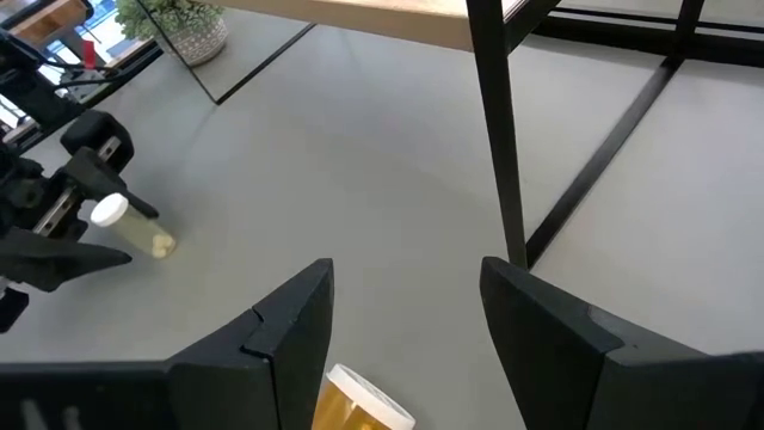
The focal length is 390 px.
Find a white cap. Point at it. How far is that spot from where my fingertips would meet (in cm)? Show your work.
Where the fingertips would meet: at (417, 279), depth ≈ 10.9 cm
White cap: at (110, 209), depth ≈ 28.9 cm
Ahead = object depth - fingertip depth = 28.9 - 10.9 = 18.0 cm
Right of the fingertips ≈ -21.0 cm
Down from the fingertips ≈ -2.1 cm
Straight-line distance = √(ahead² + right² + down²) = √(18.0² + (-21.0)² + (-2.1)²) = 27.7 cm
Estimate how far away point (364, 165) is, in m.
0.320
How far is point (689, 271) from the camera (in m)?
0.194
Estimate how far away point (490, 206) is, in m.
0.256
